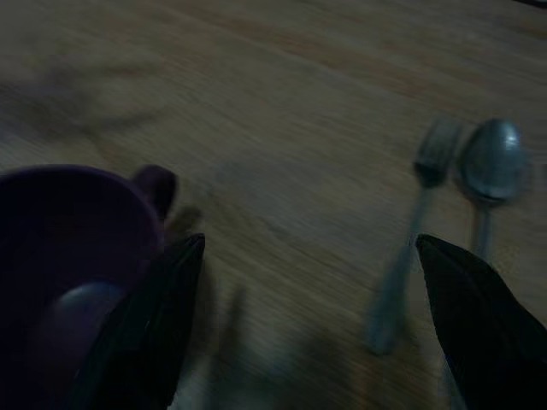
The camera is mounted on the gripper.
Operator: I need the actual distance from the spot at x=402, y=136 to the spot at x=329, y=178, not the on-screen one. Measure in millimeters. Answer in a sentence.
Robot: The spot at x=402, y=136 and the spot at x=329, y=178 sit about 69 millimeters from each other.
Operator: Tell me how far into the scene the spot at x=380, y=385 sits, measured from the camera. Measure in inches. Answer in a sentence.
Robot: The distance between the lens and the spot at x=380, y=385 is 6 inches.
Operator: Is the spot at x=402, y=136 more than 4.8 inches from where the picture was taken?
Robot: yes
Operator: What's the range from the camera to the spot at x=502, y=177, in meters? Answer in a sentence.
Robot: From the lens, the spot at x=502, y=177 is about 0.21 meters away.
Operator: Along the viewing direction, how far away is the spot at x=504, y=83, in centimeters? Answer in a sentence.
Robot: The depth of the spot at x=504, y=83 is 29 centimeters.
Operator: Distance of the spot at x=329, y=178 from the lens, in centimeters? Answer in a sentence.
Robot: Looking through the camera, the spot at x=329, y=178 is about 21 centimeters away.
